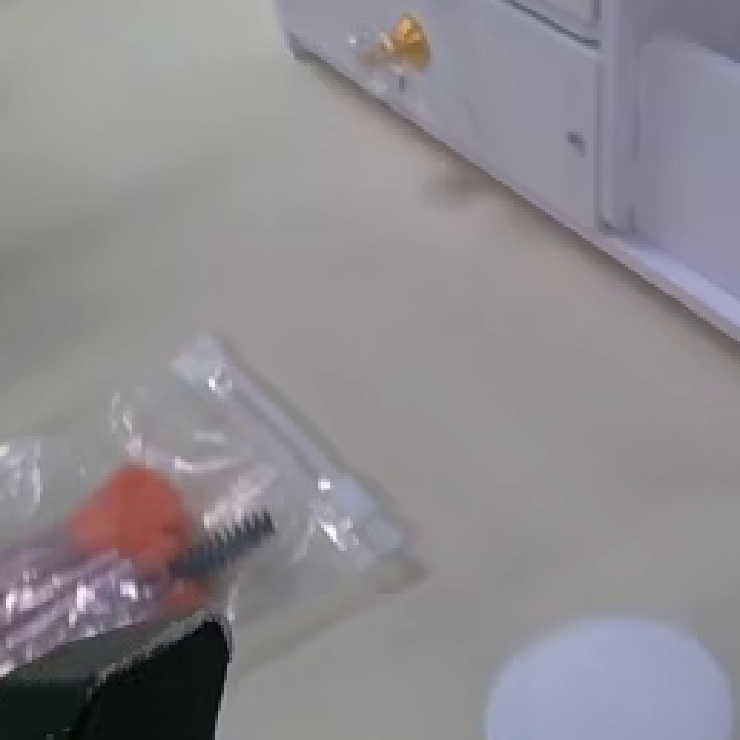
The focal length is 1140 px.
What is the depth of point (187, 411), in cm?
27.8
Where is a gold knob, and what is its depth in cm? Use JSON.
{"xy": [402, 47], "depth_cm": 32.1}
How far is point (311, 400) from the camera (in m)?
0.280
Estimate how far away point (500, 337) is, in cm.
29.6
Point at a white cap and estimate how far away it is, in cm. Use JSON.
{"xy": [612, 712], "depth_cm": 9.8}
